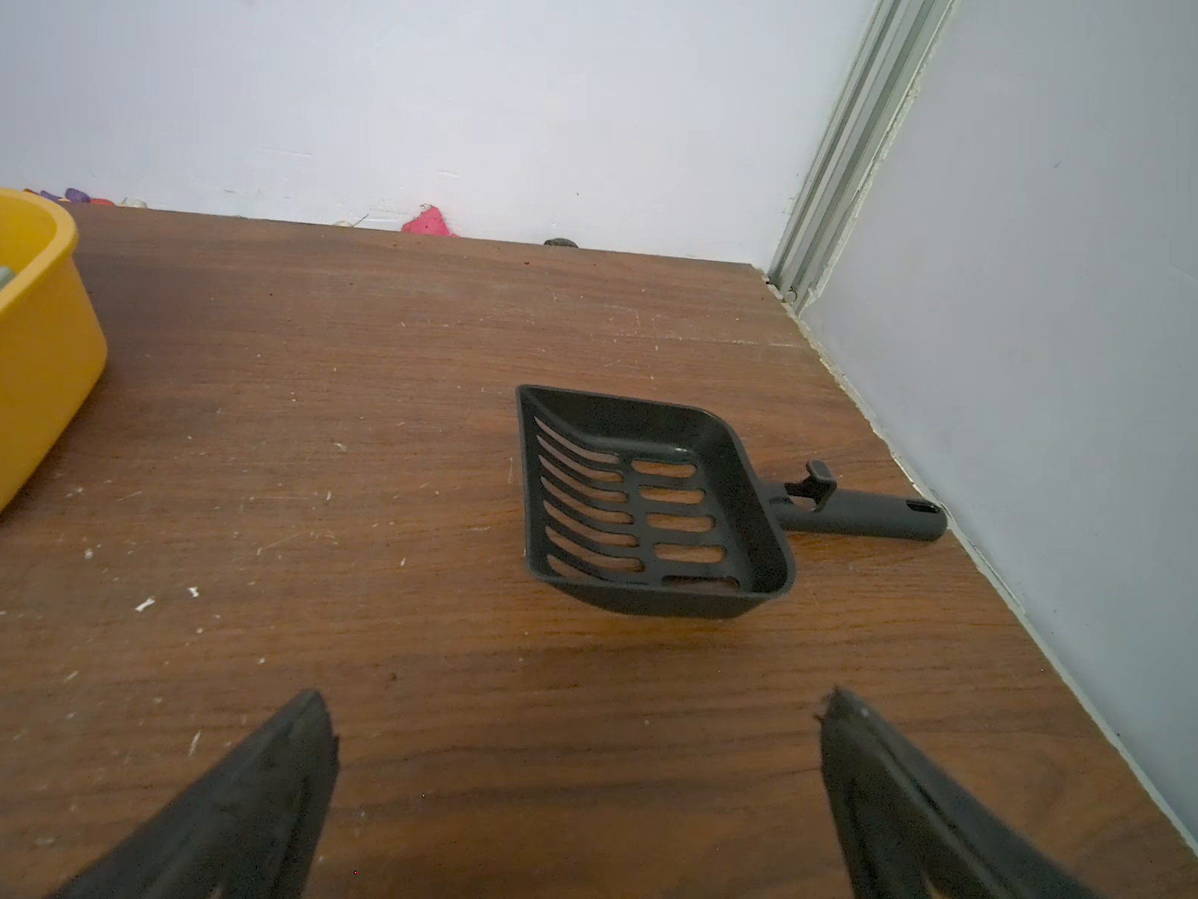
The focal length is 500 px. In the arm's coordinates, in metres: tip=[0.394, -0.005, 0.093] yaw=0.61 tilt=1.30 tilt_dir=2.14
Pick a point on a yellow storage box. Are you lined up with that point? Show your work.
Yellow storage box: at (10, 350)
Spot straight below the gripper: (530, 840)
Gap right in the picture ≈ -0.199 m
Gap up in the picture ≈ 0.116 m
Picture right, in the arm's axes = (cos(yaw), sin(yaw)) = (cos(0.61), sin(0.61)) = (0.820, 0.573)
Picture up, in the arm's axes = (-sin(yaw), cos(yaw)) = (-0.573, 0.820)
Move = gap right × picture right + gap up × picture up = -0.199 × (0.820, 0.573) + 0.116 × (-0.573, 0.820) = (-0.230, -0.019) m
New position = tip + move = (0.394, -0.005) + (-0.230, -0.019) = (0.164, -0.024) m
Length of the move = √((-0.230)² + (-0.019)²) = 0.231 m
Lined up (within 0.02 m)? 0.231 ≥ 0.02, so no
